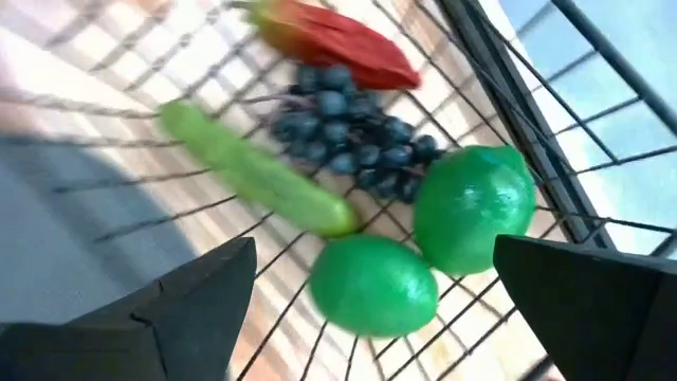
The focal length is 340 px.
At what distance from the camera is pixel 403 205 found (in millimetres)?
259

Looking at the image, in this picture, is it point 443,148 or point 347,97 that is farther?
point 443,148

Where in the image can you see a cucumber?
(259,174)

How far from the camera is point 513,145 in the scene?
0.262 meters

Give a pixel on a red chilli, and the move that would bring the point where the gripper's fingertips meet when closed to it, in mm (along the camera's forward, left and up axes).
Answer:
(344, 48), offset (115, 11, 112)

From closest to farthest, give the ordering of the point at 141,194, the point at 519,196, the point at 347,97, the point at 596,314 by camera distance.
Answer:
the point at 596,314
the point at 519,196
the point at 347,97
the point at 141,194

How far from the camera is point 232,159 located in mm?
227

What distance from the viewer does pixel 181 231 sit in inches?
10.08

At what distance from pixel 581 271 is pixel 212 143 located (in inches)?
8.46

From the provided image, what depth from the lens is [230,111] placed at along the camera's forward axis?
0.847 feet

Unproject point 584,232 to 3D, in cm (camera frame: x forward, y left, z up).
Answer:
(25.8, -18.2, -3.2)

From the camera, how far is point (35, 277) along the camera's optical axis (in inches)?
9.85

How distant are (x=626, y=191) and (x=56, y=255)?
436 mm

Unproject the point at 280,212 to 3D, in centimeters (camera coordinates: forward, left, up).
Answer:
(23.3, 4.4, -1.5)

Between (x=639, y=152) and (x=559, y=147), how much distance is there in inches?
2.61

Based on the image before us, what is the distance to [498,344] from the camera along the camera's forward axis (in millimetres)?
261

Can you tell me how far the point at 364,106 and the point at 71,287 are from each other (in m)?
0.253

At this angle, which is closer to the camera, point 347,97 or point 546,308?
point 546,308

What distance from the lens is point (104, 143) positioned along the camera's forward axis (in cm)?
25.7
